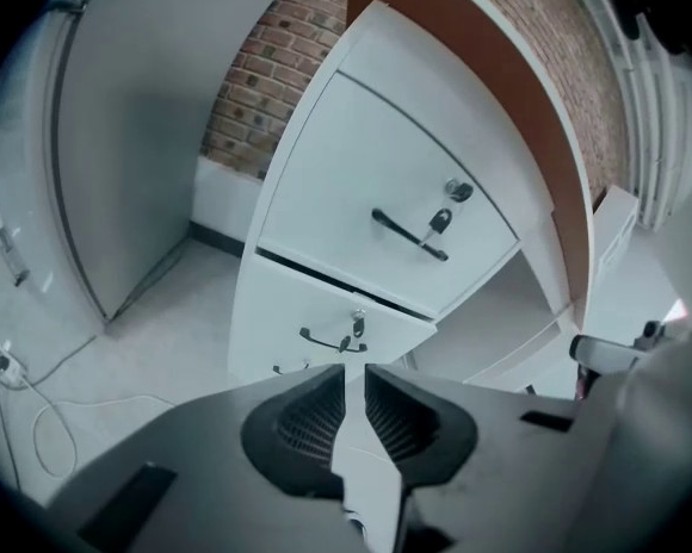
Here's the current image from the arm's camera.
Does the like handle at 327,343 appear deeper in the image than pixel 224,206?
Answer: no
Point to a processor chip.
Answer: I'd need a view that shows the processor chip, and this one doesn't.
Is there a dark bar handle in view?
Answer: yes
